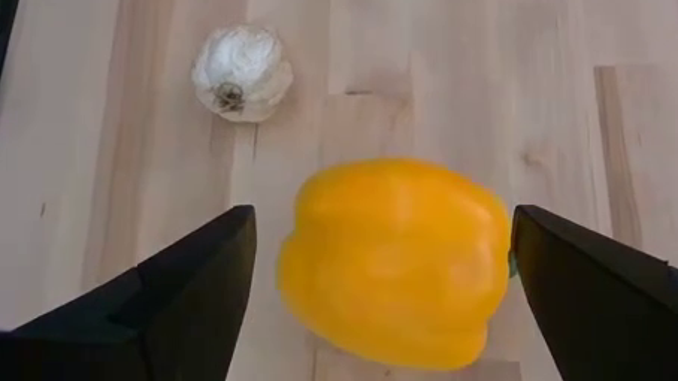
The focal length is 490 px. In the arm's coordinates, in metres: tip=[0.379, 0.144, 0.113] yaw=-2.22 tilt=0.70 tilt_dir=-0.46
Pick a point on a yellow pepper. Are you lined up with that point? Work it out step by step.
Yellow pepper: at (393, 271)
Spot straight below the gripper: (408, 256)
Error right in the image: about -0.005 m
Error up in the image: about -0.004 m
Image right, in the arm's axes = (cos(yaw), sin(yaw)) = (cos(-2.22), sin(-2.22)) = (-0.605, -0.797)
Image up, in the arm's axes = (-sin(yaw), cos(yaw)) = (0.797, -0.605)
Move = error right * image right + error up * image up = -0.005 * (-0.605, -0.797) + (-0.004) * (0.797, -0.605) = (0.000, 0.006) m
Goal = tip + move = (0.379, 0.144) + (0.000, 0.006) = (0.379, 0.150) m
Distance to move = sqrt(0.000^2 + 0.006^2) = 0.006 m
Lined up (within 0.02 m)? 0.006 < 0.02, so yes
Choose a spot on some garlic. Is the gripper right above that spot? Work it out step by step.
Garlic: at (241, 69)
Spot straight below the gripper: (408, 256)
Error right in the image: about -0.070 m
Error up in the image: about 0.082 m
Image right, in the arm's axes = (cos(yaw), sin(yaw)) = (cos(-2.22), sin(-2.22)) = (-0.605, -0.797)
Image up, in the arm's axes = (-sin(yaw), cos(yaw)) = (0.797, -0.605)
Move = error right * image right + error up * image up = -0.070 * (-0.605, -0.797) + 0.082 * (0.797, -0.605) = (0.108, 0.006) m
Goal = tip + move = (0.379, 0.144) + (0.108, 0.006) = (0.487, 0.150) m
Distance to move = sqrt(0.108^2 + 0.006^2) = 0.108 m
Lined up (within 0.02 m)? 0.108 >= 0.02, so no
